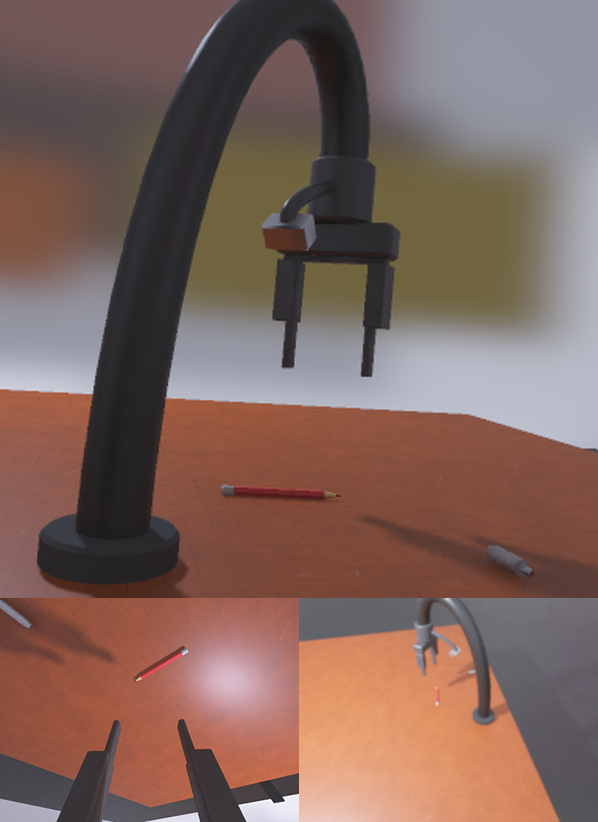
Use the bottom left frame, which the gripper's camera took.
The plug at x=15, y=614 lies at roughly 16.7 cm from the camera.
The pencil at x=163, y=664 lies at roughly 21.5 cm from the camera.
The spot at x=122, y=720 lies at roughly 31.1 cm from the camera.
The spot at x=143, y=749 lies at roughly 39.3 cm from the camera.
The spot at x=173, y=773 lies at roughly 50.4 cm from the camera.
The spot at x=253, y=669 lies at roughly 23.2 cm from the camera.
